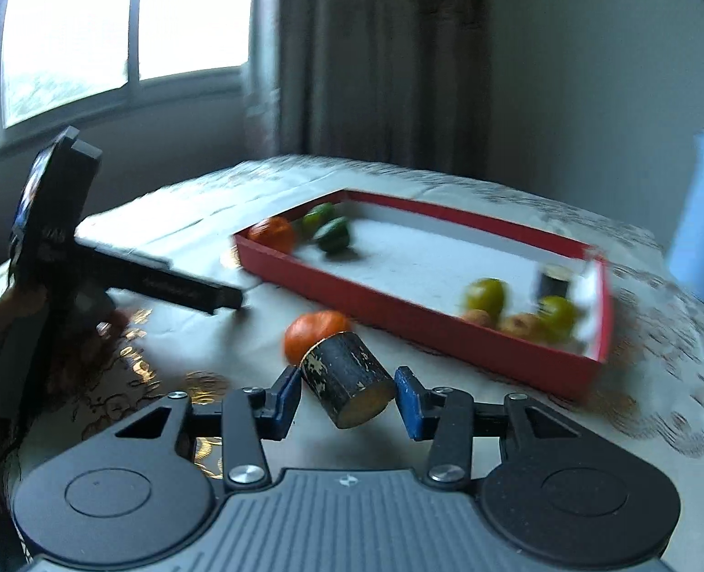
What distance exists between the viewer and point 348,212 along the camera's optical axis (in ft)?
1.396

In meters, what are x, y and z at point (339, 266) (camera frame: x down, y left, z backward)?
(-0.018, 0.012, -0.313)

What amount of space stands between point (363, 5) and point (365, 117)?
0.375m

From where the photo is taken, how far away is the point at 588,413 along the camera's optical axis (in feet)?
0.536

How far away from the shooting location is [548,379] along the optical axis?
17.4 centimetres

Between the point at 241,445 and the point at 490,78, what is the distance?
4.707ft

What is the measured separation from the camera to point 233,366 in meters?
0.204

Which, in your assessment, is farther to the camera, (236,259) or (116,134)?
(116,134)

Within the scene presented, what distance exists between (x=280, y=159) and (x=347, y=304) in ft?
2.147

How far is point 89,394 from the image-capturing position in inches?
6.31

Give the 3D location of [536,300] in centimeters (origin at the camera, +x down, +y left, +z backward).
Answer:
(1.1, -15.1, -25.1)

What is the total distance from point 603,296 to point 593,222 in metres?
0.351

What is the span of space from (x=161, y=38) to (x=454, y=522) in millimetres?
1238

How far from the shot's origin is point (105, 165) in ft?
2.565

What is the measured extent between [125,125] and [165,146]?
0.513 feet

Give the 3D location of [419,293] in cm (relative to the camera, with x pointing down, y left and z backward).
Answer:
(0.6, -5.6, -27.6)

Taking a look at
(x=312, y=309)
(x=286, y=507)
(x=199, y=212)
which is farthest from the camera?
(x=199, y=212)

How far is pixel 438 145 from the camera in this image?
1.188 metres

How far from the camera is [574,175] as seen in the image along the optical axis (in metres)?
0.941

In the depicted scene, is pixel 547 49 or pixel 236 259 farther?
pixel 547 49

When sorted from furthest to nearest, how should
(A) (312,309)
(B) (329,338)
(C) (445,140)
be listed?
(C) (445,140) > (A) (312,309) > (B) (329,338)

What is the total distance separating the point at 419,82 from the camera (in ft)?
3.194

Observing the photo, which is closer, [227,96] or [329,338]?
[329,338]
